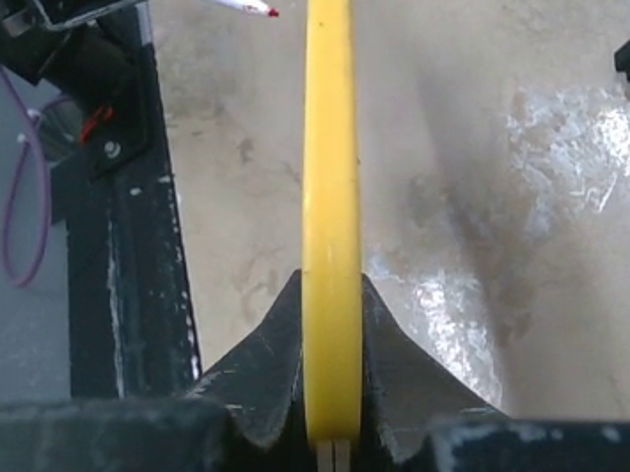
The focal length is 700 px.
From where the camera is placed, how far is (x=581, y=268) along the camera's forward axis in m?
0.36

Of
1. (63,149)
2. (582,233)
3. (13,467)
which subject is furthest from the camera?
(63,149)

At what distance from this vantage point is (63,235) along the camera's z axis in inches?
23.69

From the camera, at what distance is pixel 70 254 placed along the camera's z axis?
1.922 feet

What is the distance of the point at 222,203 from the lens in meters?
0.53

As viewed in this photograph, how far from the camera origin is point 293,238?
47.6 cm

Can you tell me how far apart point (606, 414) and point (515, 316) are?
6.7cm

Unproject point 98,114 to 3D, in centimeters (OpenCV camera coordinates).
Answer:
(-19.5, -11.0, 63.1)

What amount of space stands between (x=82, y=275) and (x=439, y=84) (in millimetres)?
318

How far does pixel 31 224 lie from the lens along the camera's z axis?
63.2 centimetres

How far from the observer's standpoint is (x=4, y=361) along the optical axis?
576 mm

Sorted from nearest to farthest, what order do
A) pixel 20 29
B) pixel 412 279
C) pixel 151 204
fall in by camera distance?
1. pixel 20 29
2. pixel 412 279
3. pixel 151 204

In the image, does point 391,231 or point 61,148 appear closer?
point 391,231

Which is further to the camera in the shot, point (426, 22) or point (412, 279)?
point (426, 22)

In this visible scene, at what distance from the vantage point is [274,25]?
1.890ft

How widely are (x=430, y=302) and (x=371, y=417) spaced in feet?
1.08

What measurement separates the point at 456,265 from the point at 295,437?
0.34m

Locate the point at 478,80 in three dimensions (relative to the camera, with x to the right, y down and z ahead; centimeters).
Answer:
(10.6, -10.1, 44.6)

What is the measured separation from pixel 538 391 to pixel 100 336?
0.32 metres

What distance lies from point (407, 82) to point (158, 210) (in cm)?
22.0

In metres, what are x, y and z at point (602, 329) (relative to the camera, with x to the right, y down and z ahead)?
(0.145, 0.047, 0.348)

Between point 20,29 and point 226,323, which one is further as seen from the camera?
point 226,323

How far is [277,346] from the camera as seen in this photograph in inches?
4.13
